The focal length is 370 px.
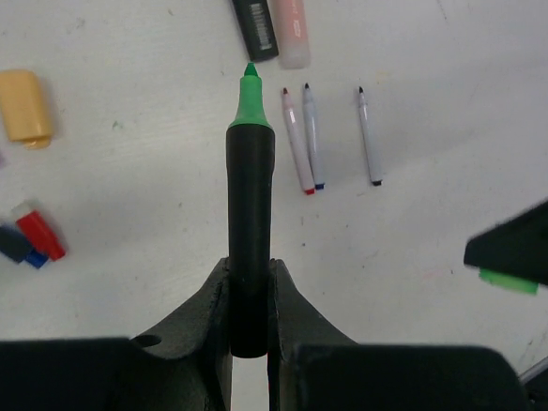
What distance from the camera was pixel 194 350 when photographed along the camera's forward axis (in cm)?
6.5

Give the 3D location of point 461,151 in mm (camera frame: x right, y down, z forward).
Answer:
(194, -56, 376)

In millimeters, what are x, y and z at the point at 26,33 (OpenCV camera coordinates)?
(-155, -108, 228)

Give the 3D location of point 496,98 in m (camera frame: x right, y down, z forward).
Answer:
(0.242, -0.116, 0.392)

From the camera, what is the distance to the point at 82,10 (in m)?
0.238

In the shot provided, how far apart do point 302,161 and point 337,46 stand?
0.349 ft

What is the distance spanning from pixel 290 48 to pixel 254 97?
0.185 meters

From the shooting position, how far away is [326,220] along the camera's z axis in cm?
31.8

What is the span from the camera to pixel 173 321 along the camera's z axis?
8.7 centimetres

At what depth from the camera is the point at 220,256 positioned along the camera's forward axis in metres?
0.284

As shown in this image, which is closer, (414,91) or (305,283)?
(305,283)

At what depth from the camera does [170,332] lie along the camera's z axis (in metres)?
0.079

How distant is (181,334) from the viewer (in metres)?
0.078

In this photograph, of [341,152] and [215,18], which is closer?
[215,18]

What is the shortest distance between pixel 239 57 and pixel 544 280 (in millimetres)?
240

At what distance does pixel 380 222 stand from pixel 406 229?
3.3cm

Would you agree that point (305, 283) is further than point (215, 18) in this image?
Yes

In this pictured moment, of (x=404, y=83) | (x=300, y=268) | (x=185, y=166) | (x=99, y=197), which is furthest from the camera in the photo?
(x=404, y=83)

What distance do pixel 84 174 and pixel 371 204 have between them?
0.235m

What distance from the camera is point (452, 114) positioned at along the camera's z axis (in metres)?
0.368

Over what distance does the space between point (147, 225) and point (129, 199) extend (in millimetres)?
22

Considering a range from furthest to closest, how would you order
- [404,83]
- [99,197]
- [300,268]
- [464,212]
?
1. [464,212]
2. [404,83]
3. [300,268]
4. [99,197]

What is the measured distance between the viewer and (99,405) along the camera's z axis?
32mm
